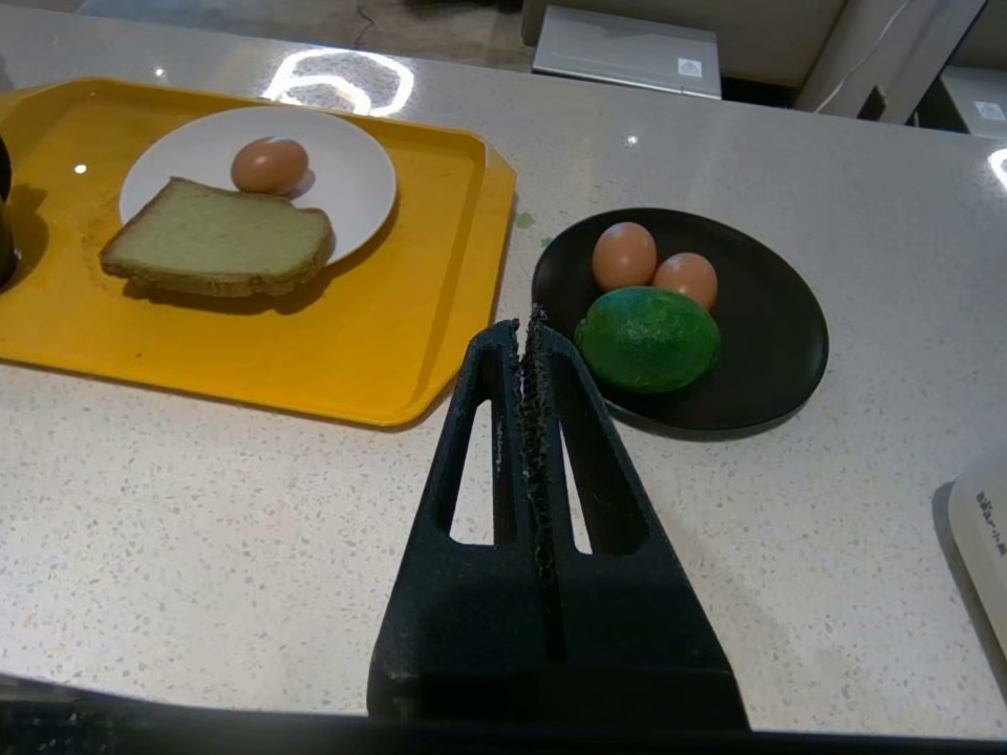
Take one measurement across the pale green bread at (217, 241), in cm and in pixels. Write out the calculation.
Actual span: about 13.9 cm
Opposite edges: (125, 224), (325, 262)
Span in pixels = sqrt((325 - 125)^2 + (262 - 224)^2) = 204 px
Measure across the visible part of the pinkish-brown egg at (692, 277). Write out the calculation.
Actual span: about 3.8 cm
Opposite edges: (662, 264), (717, 288)
Span in pixels = sqrt((717 - 662)^2 + (288 - 264)^2) = 60 px
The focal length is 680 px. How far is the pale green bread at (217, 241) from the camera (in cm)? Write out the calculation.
Depth = focal length * actual span / span in pixels = 680 * 13.9 / 204 = 46.3 cm
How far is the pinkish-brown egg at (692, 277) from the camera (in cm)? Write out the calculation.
Depth = focal length * actual span / span in pixels = 680 * 3.8 / 60 = 43.1 cm
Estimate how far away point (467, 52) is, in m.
2.183
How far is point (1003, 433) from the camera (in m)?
0.433
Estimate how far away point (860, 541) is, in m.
0.386
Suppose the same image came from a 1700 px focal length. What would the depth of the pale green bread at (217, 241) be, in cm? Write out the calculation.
Depth = focal length * actual span / span in pixels = 1700 * 13.9 / 204 = 115.8 cm
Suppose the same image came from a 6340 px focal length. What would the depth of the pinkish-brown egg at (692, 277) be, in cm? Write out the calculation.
Depth = focal length * actual span / span in pixels = 6340 * 3.8 / 60 = 401.5 cm
